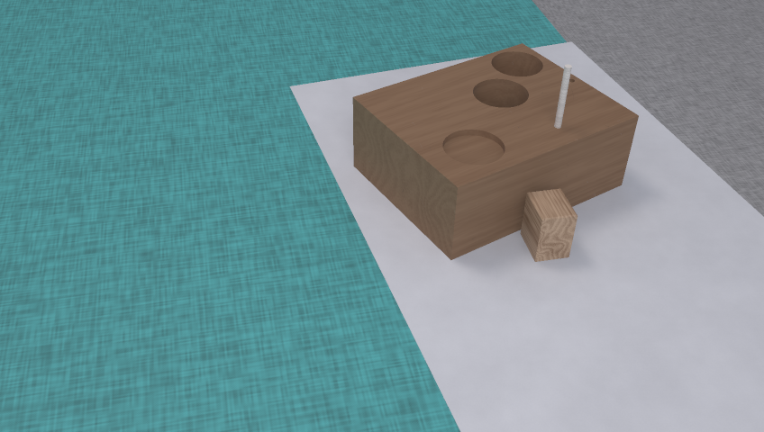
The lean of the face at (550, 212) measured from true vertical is 89°.
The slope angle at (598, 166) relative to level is 90°.
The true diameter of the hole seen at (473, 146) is 0.047 metres.
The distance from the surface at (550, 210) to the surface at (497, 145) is 0.067 metres.
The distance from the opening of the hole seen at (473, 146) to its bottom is 0.005 metres.
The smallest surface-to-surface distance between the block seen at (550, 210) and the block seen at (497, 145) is 0.005 metres.
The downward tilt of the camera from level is 39°.
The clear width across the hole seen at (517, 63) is 0.045 metres.
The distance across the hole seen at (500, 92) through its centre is 0.046 metres.
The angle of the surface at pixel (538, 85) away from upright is 90°.
